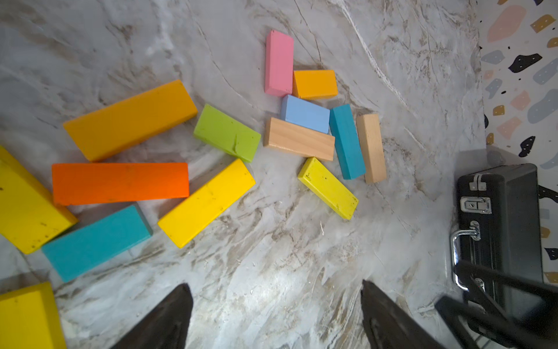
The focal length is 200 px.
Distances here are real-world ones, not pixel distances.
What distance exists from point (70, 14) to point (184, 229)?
0.185m

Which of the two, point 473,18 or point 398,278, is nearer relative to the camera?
point 398,278

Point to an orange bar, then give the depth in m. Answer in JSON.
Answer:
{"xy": [121, 182], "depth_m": 0.157}

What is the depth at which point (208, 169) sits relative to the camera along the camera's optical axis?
0.648 ft

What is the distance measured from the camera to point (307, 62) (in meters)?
0.250

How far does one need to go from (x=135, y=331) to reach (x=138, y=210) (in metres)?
0.123

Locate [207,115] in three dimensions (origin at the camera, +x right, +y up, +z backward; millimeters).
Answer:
(-64, 58, -184)

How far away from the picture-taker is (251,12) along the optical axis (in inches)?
8.66

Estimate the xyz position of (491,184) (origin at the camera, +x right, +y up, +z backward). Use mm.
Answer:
(371, -4, -337)

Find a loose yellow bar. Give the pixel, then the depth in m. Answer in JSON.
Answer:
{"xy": [206, 202], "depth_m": 0.183}

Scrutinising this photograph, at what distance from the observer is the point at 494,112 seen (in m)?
0.456

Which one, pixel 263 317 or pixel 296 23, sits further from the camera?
pixel 296 23

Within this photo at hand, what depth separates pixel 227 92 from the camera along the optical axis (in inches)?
8.16

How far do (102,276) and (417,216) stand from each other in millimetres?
428

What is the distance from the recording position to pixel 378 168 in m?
0.281

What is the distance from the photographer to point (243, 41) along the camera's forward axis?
0.216 meters

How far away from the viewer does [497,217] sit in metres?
0.330

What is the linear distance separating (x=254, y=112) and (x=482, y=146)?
540mm

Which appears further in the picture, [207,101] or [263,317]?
[263,317]

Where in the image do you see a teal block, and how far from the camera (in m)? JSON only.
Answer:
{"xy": [96, 241], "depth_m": 0.150}
